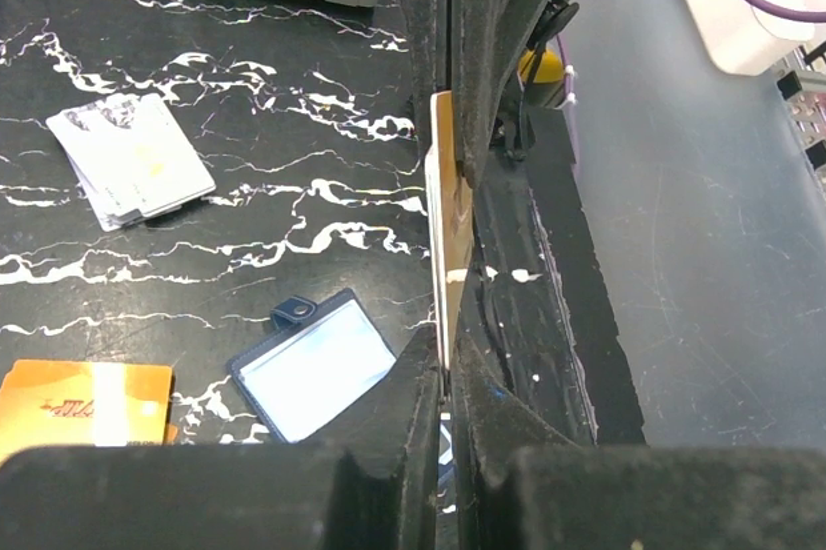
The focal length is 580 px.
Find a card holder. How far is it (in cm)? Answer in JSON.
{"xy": [307, 370], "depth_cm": 40.0}
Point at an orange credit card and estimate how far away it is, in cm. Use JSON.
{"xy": [68, 402], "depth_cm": 33.9}
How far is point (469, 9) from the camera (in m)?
0.119
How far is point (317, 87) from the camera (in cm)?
50.0
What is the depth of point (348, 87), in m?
0.513
